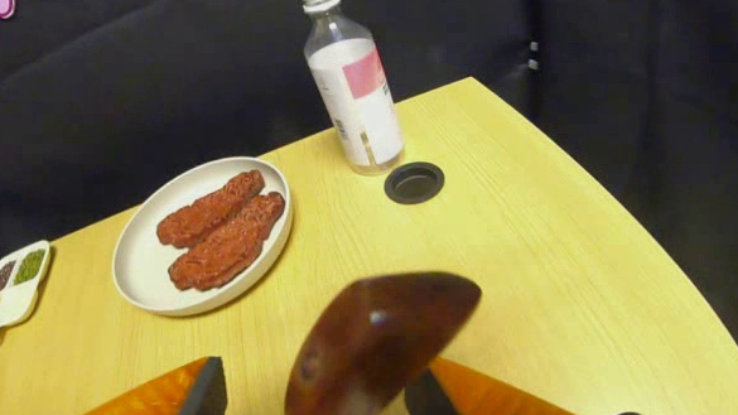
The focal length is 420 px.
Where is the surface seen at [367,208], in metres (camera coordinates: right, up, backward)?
(-0.001, -0.001, -0.363)

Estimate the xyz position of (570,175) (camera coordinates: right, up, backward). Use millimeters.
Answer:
(178, 28, -325)

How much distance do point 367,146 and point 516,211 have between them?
0.150m

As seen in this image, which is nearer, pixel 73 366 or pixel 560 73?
pixel 73 366

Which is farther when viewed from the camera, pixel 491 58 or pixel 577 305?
pixel 491 58

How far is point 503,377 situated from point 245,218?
274 mm

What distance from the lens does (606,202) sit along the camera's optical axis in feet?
0.965

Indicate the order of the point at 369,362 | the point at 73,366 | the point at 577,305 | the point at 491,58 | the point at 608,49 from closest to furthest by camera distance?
1. the point at 369,362
2. the point at 577,305
3. the point at 73,366
4. the point at 608,49
5. the point at 491,58

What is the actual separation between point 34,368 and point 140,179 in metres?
0.378

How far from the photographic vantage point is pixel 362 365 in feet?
0.248

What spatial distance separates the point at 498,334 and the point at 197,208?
12.76 inches

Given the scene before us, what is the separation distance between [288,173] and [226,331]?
0.688ft

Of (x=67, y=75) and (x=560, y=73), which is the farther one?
(x=560, y=73)

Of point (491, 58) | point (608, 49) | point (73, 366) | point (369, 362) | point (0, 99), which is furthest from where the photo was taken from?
point (491, 58)

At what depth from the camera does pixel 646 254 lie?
25.0 centimetres

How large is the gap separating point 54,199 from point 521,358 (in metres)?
0.692

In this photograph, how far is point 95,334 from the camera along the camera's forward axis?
319 mm

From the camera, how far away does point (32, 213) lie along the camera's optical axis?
52.1 cm

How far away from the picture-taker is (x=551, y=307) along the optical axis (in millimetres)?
249

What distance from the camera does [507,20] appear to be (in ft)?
2.096

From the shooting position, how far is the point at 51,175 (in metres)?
0.496

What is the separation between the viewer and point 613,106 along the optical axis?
631 millimetres

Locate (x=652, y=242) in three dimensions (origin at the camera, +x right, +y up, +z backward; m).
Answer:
(0.220, -0.034, -0.254)
